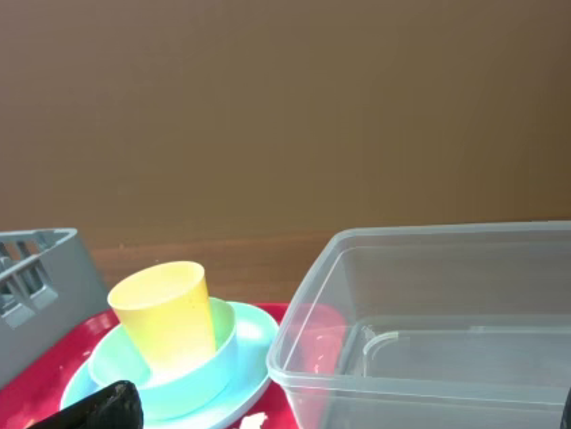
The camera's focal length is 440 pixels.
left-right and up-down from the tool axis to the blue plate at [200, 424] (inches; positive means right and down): [-4.4, 7.3]
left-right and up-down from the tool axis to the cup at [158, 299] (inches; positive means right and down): [-6.2, 4.7]
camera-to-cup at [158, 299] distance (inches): 14.0
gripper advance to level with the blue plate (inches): 6.5
